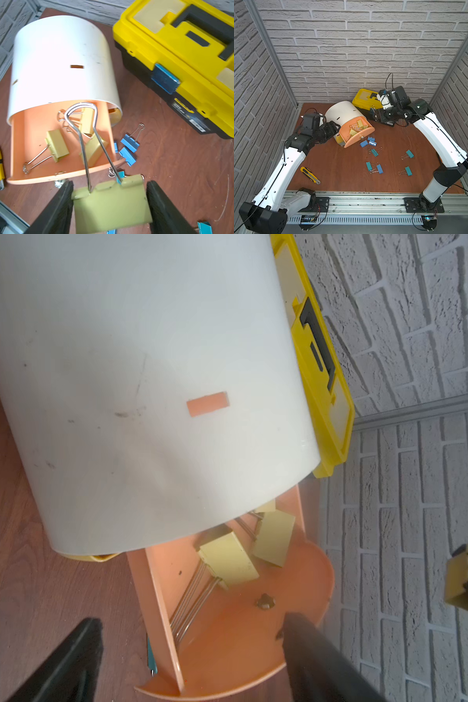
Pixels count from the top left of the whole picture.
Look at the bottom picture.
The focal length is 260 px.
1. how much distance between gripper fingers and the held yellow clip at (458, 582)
24.7 centimetres
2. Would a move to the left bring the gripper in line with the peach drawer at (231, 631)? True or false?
false
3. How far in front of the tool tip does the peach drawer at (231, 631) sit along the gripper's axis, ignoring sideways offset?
6.3 centimetres
